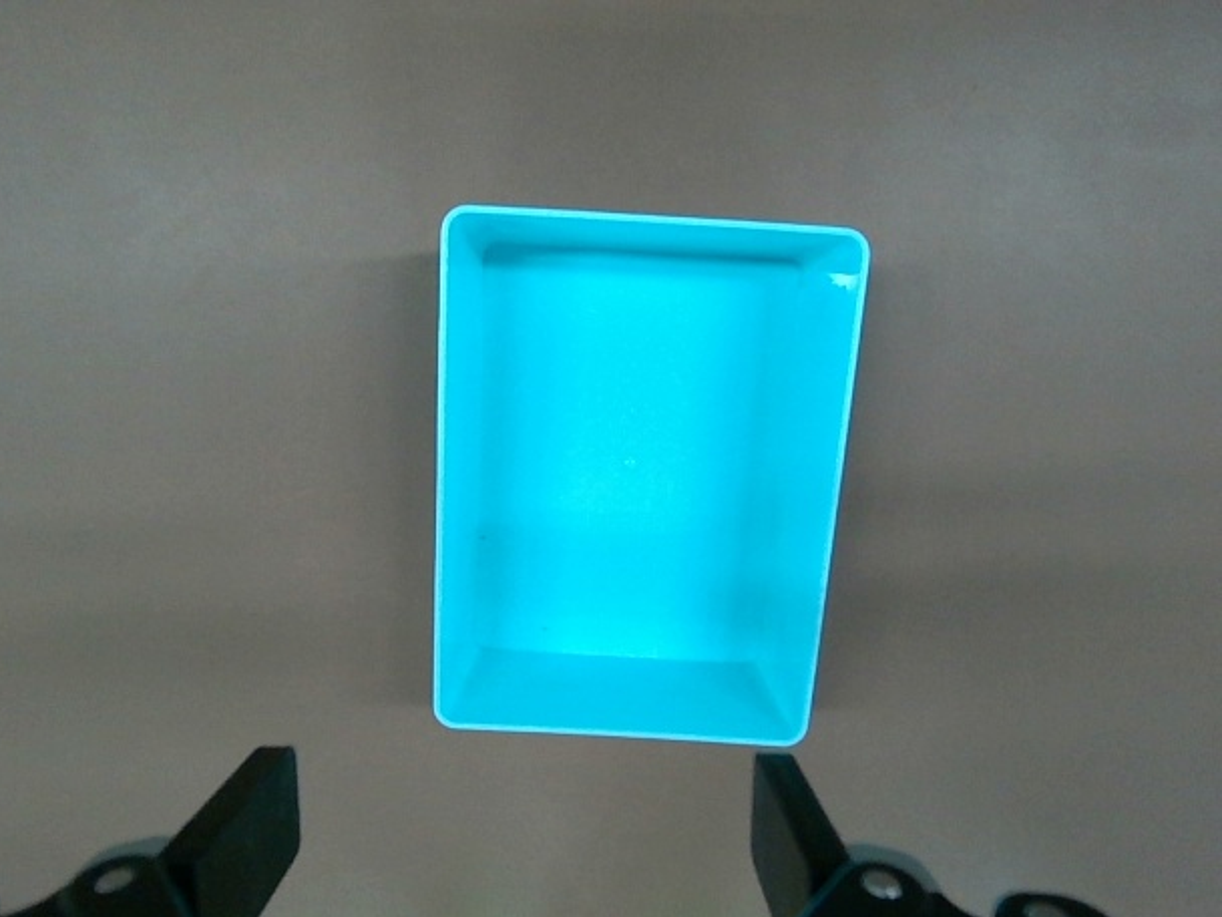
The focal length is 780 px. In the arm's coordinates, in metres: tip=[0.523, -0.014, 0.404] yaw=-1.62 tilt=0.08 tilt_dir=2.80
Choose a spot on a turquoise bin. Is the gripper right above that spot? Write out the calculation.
Turquoise bin: at (648, 371)
Spot straight below the gripper: (575, 464)
Gap right in the picture ≈ 0.051 m
Gap up in the picture ≈ 0.065 m
Picture right, in the arm's axes = (cos(yaw), sin(yaw)) = (cos(-1.62), sin(-1.62)) = (-0.049, -0.999)
Picture up, in the arm's axes = (-sin(yaw), cos(yaw)) = (0.999, -0.049)
Move = gap right * picture right + gap up * picture up = 0.051 * (-0.049, -0.999) + 0.065 * (0.999, -0.049) = (0.062, -0.054) m
Target = tip + move = (0.523, -0.014) + (0.062, -0.054) = (0.585, -0.068) m
Length of the move = sqrt(0.062^2 + (-0.054)^2) = 0.082 m
Lined up (within 0.02 m)? 0.082 >= 0.02, so no
